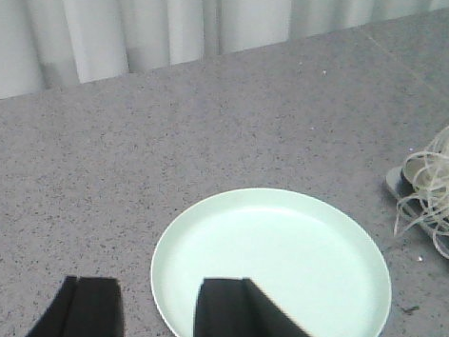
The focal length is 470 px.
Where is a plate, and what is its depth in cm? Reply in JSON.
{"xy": [304, 252], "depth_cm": 39.6}
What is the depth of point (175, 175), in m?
0.490
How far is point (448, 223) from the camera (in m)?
0.364
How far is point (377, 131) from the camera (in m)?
0.509
